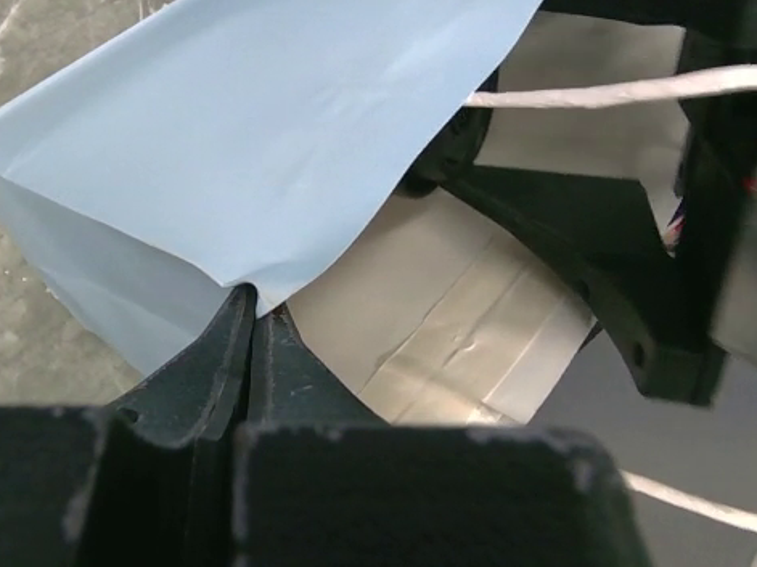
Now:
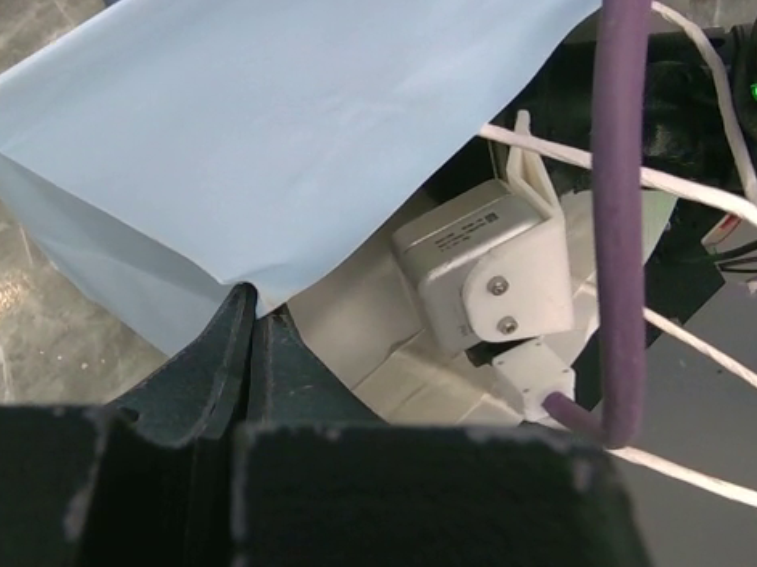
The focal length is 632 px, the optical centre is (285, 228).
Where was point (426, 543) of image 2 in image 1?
on the gripper
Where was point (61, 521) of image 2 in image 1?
on the gripper
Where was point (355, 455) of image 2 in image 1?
on the gripper
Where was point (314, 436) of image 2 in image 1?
on the gripper
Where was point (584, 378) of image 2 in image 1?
hidden
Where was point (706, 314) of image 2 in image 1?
hidden
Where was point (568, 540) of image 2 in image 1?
on the gripper
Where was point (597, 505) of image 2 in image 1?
on the gripper
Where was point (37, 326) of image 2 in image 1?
[5, 246]
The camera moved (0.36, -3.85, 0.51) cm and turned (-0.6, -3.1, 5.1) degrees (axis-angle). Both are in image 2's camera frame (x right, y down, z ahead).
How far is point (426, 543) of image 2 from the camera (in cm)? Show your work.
Match in image 1: it moves with the camera, so can't triangulate
Depth by eye ~ 3.0 cm
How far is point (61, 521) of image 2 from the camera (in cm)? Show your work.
Match in image 1: it moves with the camera, so can't triangulate
Depth by eye ~ 3.1 cm
